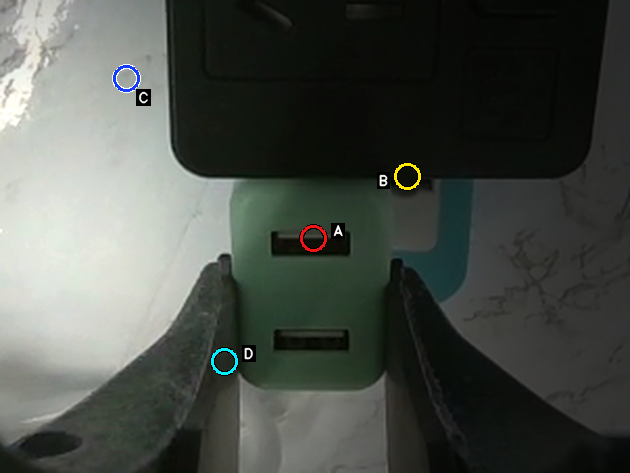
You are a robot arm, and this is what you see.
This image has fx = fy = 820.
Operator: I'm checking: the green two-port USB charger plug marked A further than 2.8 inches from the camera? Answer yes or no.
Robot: yes
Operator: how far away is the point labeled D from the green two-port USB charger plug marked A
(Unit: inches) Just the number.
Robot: 1.3
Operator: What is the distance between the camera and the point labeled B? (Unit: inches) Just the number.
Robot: 4.4
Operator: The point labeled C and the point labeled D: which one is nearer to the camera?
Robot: point labeled D
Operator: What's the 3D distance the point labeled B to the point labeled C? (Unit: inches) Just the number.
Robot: 4.4
